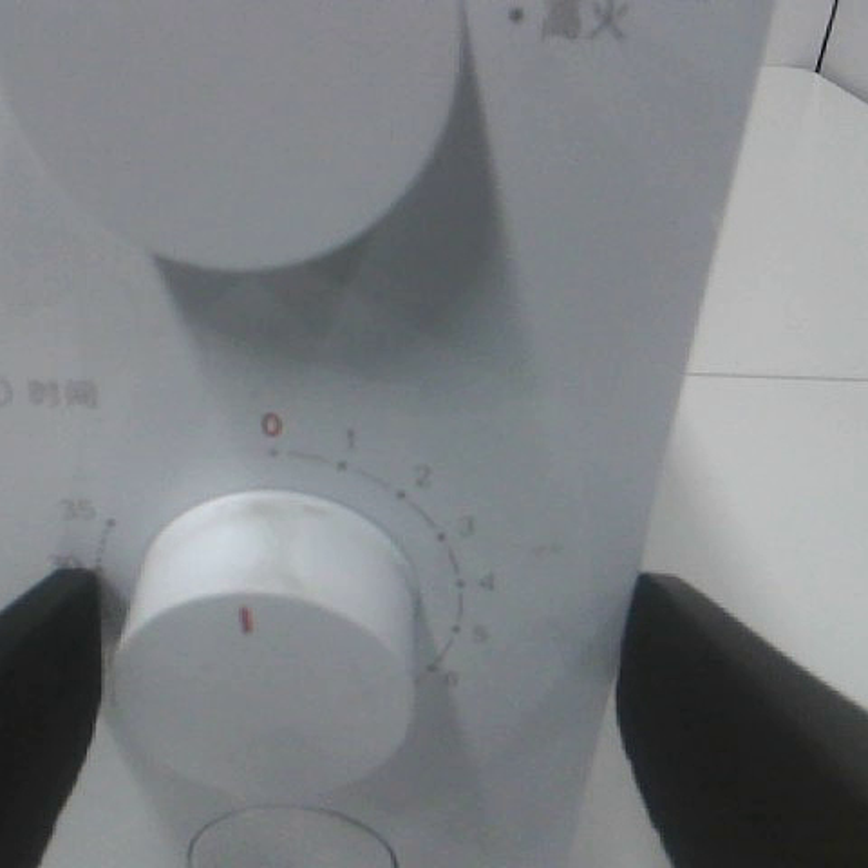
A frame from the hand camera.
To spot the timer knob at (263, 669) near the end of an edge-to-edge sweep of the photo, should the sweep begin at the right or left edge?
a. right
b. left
a
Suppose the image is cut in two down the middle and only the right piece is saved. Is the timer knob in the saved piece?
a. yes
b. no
b
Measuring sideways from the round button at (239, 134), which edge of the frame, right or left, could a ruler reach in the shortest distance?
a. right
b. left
b
